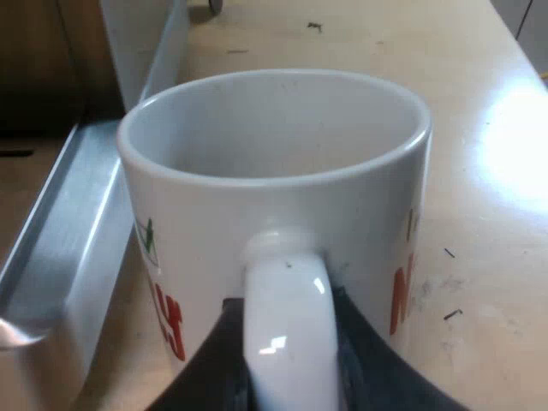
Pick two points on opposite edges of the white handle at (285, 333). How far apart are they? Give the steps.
Real span ≈ 1.6 cm
Endpoints: (243, 335), (336, 331)
Span in pixels = √((336 − 243)² + (335 − 331)²) = 93 px
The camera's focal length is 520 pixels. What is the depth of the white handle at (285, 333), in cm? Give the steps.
Depth = focal length × real span / span in pixels = 520 × 1.6 / 93 = 8.9 cm
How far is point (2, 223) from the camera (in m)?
0.20
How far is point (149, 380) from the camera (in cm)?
21.8
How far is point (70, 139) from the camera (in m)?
0.24
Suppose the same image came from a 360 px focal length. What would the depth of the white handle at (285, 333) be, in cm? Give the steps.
Depth = focal length × real span / span in pixels = 360 × 1.6 / 93 = 6.2 cm
